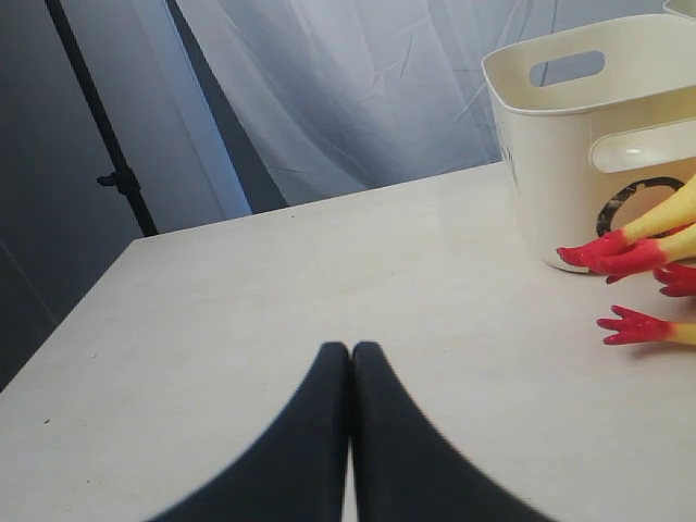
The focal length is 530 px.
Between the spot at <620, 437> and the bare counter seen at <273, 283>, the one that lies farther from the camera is the bare counter seen at <273, 283>.
